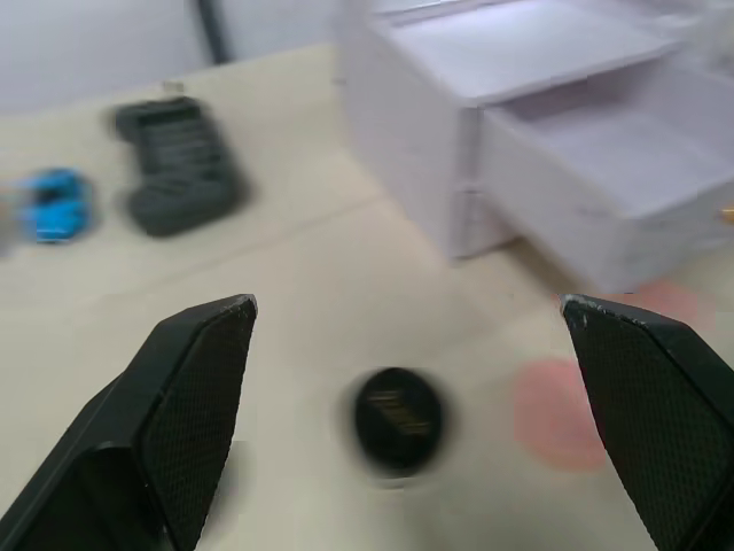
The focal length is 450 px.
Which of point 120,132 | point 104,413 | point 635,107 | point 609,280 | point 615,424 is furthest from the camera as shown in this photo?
point 120,132

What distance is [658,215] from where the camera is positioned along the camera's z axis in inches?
7.18

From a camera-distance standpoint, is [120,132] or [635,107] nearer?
[635,107]

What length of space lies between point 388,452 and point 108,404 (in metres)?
0.168

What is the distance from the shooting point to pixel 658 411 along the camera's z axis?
6.9 cm

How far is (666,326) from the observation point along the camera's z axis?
74 mm

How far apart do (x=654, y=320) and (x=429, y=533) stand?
16.3 centimetres

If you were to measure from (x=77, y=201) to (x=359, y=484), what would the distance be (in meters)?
0.344

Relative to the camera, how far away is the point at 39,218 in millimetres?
377

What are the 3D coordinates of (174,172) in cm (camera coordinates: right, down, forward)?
(-16.7, -8.5, 39.9)

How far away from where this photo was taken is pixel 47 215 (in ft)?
1.236

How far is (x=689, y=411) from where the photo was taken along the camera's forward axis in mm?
62

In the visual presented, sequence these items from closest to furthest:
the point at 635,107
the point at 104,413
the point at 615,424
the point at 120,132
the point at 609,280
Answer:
the point at 104,413 → the point at 615,424 → the point at 609,280 → the point at 635,107 → the point at 120,132

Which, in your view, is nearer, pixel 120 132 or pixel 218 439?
pixel 218 439

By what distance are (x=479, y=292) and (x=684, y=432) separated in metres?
0.237

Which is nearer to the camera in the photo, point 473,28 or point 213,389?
point 213,389

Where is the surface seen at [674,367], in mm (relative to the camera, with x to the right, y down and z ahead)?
(45, 14, 66)

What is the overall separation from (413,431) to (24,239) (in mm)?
375

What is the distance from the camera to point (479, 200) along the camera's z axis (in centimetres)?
27.9

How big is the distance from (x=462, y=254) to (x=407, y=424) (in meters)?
0.139

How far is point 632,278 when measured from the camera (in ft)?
0.677

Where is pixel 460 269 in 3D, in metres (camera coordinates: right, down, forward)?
(0.066, -0.001, 0.316)

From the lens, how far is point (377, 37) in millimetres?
296
